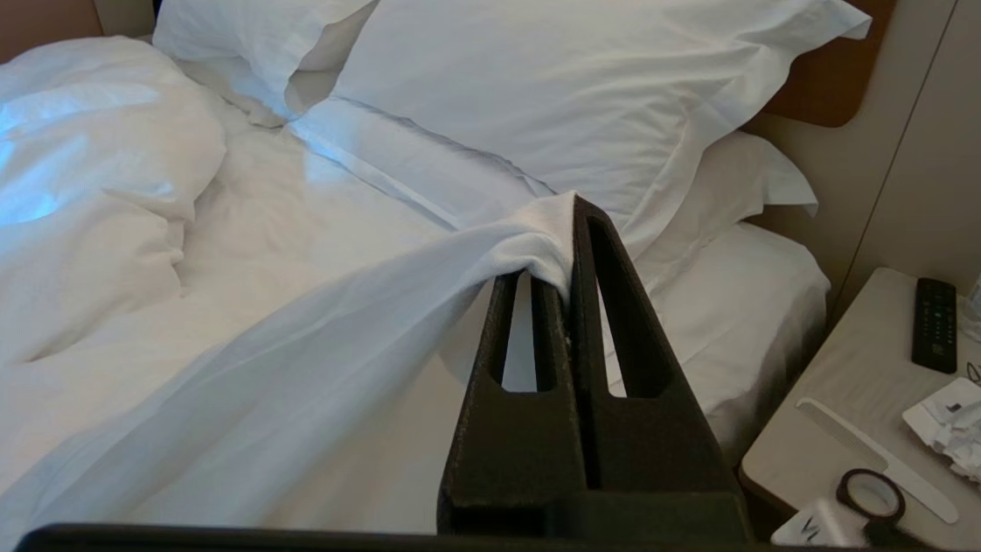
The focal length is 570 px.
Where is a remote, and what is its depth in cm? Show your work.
Location: (935, 325)
Edge pixels: (913, 325), (956, 325)
Size in the image = 956 − 913 = 43 px
Actual size ≈ 5.3 cm
Depth = focal length × actual size ÷ size in the image = 570 × 5.3 ÷ 43 = 70.3 cm
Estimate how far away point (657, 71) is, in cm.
69.5
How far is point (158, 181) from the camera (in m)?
0.779
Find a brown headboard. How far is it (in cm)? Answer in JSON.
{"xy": [838, 74], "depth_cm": 79.3}
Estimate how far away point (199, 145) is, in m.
0.950
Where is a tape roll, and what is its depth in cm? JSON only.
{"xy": [872, 495], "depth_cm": 56.0}
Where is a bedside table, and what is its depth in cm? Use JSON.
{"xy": [865, 413], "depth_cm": 65.2}
